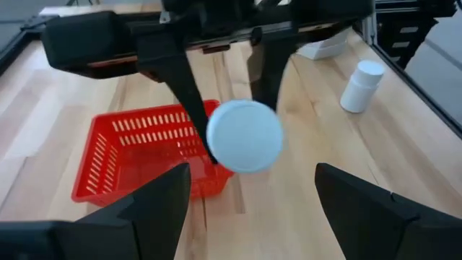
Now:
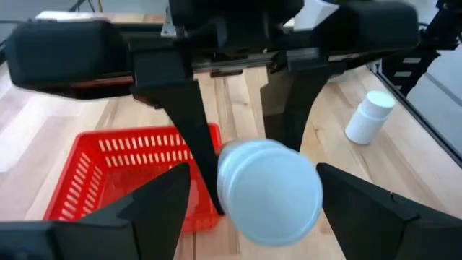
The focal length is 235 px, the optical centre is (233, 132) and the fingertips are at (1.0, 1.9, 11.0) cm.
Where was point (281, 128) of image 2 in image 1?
[259, 90]
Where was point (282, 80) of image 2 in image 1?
[259, 51]
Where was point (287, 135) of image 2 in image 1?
[265, 95]
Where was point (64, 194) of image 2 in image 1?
[87, 172]
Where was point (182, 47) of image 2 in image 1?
[174, 28]
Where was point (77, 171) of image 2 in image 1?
[96, 151]
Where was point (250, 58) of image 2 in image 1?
[233, 34]
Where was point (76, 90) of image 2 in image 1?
[93, 70]
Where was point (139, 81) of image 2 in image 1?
[142, 57]
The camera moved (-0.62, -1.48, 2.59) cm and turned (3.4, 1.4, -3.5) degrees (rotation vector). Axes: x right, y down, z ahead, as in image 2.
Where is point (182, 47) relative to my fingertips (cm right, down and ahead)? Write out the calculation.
Match in image 1: (174, 28)
Lens distortion: small
Corrected for the turn = (174, 28) rotated by (-3.4, -1.4, 3.5) degrees = (175, 40)
Parallax in x = 175 - 182 = -7 px, too small to triangulate
Depth by eye: about 10.8 cm
Right of the camera = (x - centre x) * depth / focal length = (182 - 233) * 10.8 / 235 = -2.3 cm
Down from the camera = (y - centre y) * depth / focal length = (47 - 132) * 10.8 / 235 = -3.9 cm
From the fingertips = (right, down, depth) - fingertips = (-2.3, -3.9, 10.8) - (1.0, 1.9, 11.0) = (-3.3, -5.8, -0.2) cm
Between the fingers? no
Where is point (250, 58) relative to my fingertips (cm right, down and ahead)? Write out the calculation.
Match in image 1: (233, 34)
Lens distortion: small, but there's too little parallax to triangulate reliably
Depth by eye: about 12.2 cm
Right of the camera = (x - centre x) * depth / focal length = (250 - 233) * 12.2 / 235 = 0.9 cm
Down from the camera = (y - centre y) * depth / focal length = (58 - 132) * 12.2 / 235 = -3.8 cm
From the fingertips = (right, down, depth) - fingertips = (0.9, -3.8, 12.2) - (1.0, 1.9, 11.0) = (-0.1, -5.7, 1.2) cm
Between the fingers? no
